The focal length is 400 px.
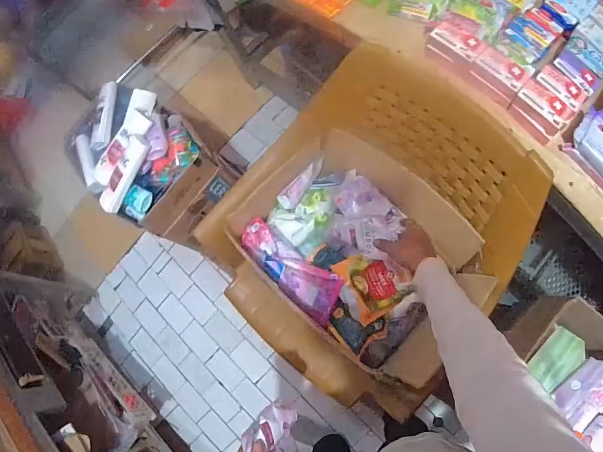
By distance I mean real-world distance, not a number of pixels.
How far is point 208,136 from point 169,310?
0.736 meters

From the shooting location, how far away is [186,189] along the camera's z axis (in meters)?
0.784

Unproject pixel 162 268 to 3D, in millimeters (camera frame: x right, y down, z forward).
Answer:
(-551, 157, 1513)

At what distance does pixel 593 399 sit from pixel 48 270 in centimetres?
189.0

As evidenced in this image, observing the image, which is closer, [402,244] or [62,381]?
[402,244]

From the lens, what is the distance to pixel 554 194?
0.594 meters

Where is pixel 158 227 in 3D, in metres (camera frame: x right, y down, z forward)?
(-0.294, -0.003, 0.787)

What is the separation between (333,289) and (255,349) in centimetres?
77.2

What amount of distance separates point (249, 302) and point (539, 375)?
72.0 centimetres

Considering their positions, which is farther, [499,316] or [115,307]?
[115,307]

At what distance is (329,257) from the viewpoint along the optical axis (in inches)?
30.73

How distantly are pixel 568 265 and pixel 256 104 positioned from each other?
1.321m

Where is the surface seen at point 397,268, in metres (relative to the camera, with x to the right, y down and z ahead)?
(0.190, 0.081, 0.769)

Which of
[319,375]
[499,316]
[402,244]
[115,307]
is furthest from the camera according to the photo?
[115,307]

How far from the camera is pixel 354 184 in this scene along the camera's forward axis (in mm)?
811

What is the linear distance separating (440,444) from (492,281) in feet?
1.011

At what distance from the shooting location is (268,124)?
159.2cm

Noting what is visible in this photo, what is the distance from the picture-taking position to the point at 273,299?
0.980m

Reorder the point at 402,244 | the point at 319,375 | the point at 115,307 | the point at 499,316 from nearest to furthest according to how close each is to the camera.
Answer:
1. the point at 402,244
2. the point at 499,316
3. the point at 319,375
4. the point at 115,307

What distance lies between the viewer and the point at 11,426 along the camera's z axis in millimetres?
645

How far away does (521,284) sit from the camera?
3.663ft

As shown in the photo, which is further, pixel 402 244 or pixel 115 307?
pixel 115 307

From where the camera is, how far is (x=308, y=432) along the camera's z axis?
1.262 m
